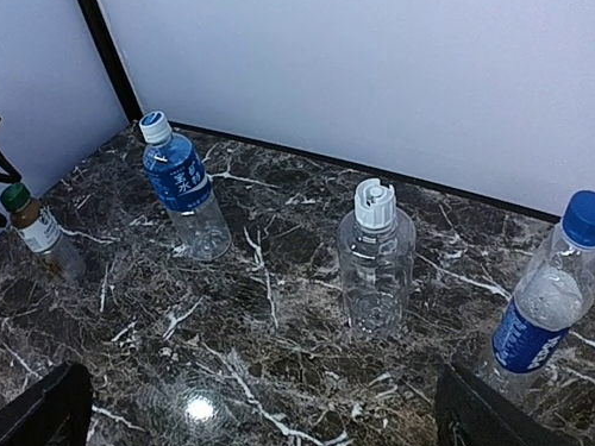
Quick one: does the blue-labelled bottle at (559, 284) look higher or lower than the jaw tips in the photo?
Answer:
higher
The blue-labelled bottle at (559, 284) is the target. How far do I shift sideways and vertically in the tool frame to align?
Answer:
right: 0.184 meters, down: 0.055 meters
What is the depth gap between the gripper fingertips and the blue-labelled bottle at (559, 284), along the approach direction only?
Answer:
about 0.094 meters
